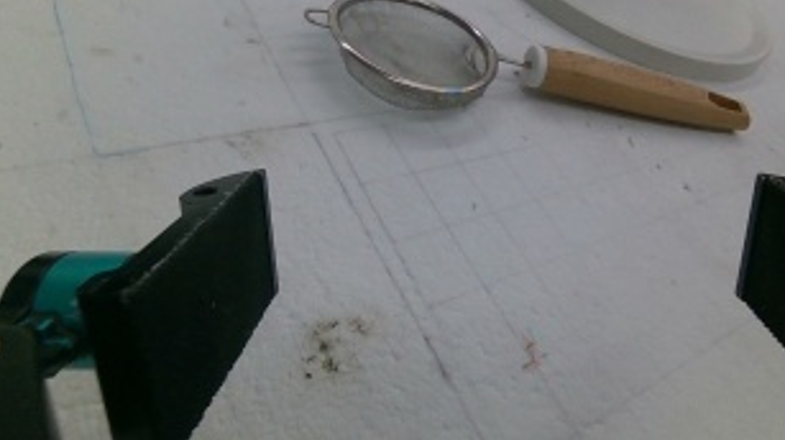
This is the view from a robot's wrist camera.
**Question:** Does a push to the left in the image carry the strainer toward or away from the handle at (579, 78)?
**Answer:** away from

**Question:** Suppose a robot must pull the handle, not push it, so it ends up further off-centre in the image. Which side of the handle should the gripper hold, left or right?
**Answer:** right

